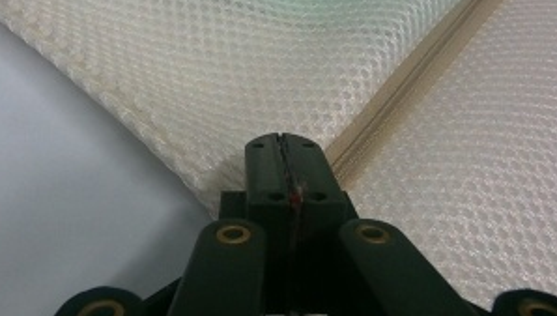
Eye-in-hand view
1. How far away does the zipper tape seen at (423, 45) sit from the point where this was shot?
15.4 centimetres
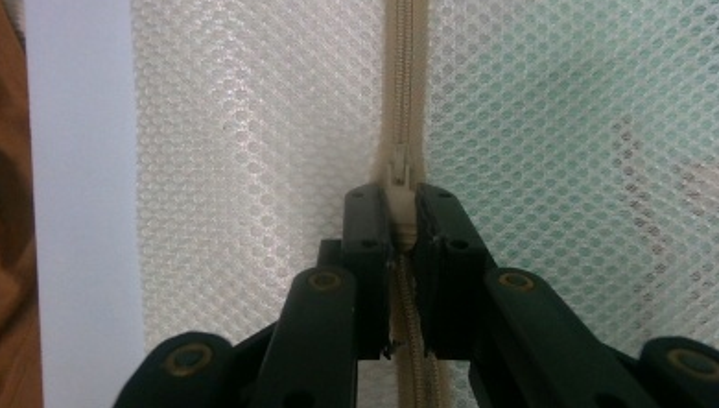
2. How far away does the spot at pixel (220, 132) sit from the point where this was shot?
12.7 centimetres
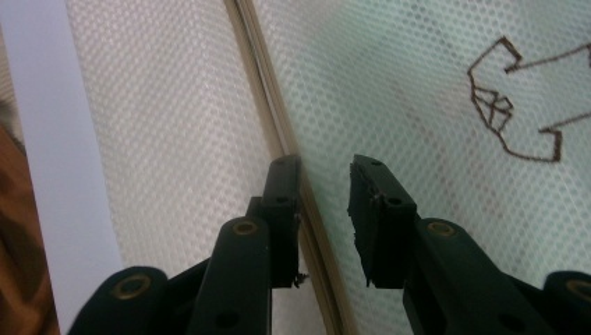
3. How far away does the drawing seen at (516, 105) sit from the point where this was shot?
14.8 centimetres
